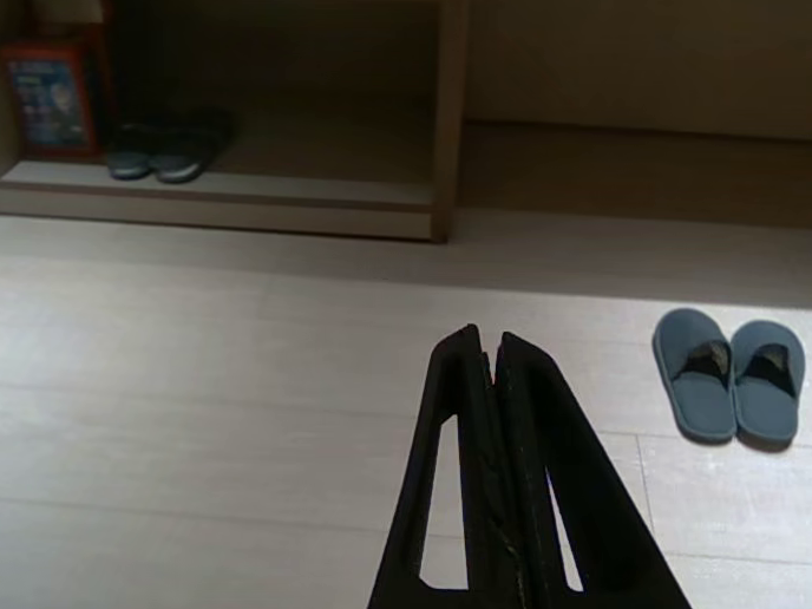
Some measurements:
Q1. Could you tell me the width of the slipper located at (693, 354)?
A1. around 9.7 cm

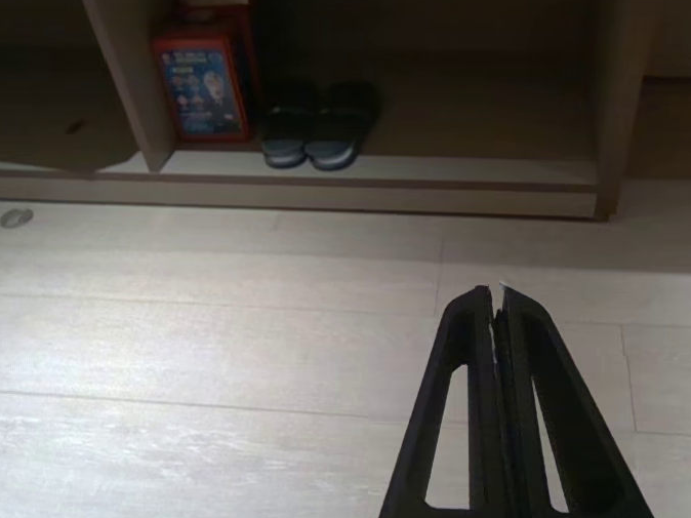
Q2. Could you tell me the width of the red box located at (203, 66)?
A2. around 15.3 cm

